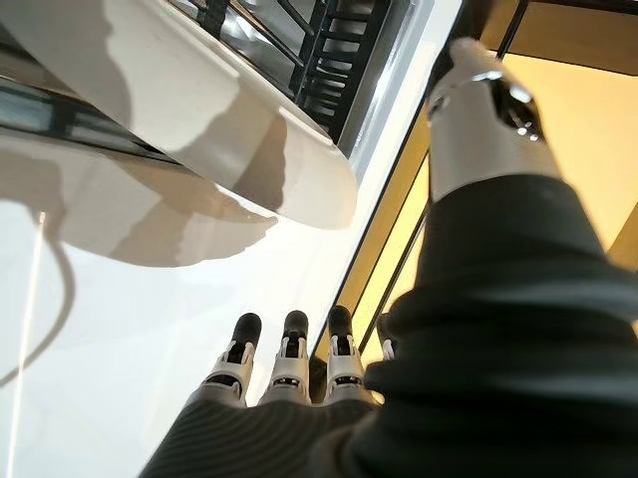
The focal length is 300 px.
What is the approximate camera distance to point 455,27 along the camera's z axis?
1.255ft

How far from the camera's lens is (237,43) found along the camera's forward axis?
273 millimetres

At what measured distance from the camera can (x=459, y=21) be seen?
38.4 centimetres

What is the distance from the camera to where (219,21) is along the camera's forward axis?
23.6 cm

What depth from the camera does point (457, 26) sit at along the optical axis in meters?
0.385
